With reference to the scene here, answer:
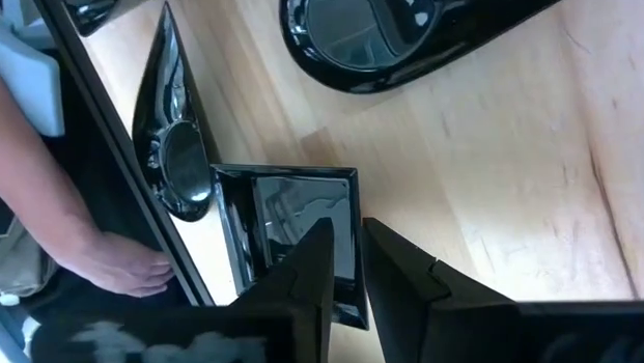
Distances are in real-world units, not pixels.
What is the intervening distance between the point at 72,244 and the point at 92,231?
0.090 feet

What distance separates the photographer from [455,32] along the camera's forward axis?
86 mm

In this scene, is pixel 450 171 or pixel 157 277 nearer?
pixel 450 171

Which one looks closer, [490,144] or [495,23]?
[495,23]

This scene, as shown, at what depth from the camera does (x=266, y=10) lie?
119mm

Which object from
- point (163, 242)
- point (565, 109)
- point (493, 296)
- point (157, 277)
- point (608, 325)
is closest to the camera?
point (608, 325)

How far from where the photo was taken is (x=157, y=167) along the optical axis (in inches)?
5.95

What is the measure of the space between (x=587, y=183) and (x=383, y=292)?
2.53 inches

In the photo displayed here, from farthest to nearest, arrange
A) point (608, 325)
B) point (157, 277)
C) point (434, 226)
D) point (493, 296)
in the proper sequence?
point (157, 277)
point (434, 226)
point (493, 296)
point (608, 325)

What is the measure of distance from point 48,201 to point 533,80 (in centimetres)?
51.7

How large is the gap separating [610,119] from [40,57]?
1.710 feet

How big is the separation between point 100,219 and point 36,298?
377mm

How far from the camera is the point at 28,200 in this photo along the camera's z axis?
0.404m

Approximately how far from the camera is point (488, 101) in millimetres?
97

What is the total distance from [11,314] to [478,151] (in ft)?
3.374

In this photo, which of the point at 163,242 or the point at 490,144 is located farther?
the point at 163,242

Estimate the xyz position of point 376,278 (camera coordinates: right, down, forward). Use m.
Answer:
(0.015, 0.026, 0.091)

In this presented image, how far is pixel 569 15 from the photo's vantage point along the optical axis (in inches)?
3.26

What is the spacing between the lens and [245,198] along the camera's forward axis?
0.135 m

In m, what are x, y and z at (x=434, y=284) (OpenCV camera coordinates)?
(0.022, 0.020, 0.066)

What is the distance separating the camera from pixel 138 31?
150 millimetres

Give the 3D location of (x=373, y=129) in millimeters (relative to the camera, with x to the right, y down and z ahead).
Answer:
(18, -18, 115)

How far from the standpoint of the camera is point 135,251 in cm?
51.1
